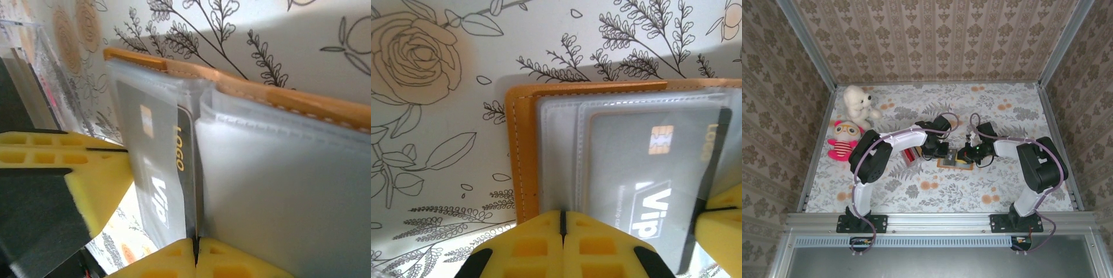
### Is the dark credit card at (x=186, y=161) less than 2.2 inches from the gripper's fingertips?
1: Yes
2: No
1: Yes

